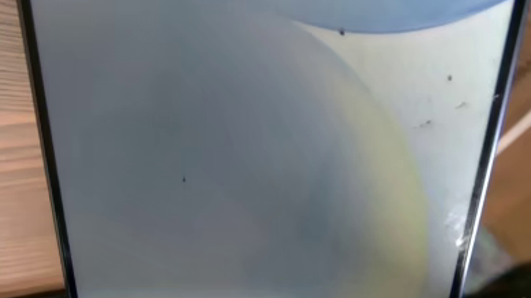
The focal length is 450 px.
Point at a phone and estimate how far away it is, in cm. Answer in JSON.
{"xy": [270, 63], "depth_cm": 7.0}
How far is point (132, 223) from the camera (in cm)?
7.9
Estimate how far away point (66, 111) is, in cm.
7.1
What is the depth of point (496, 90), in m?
0.073
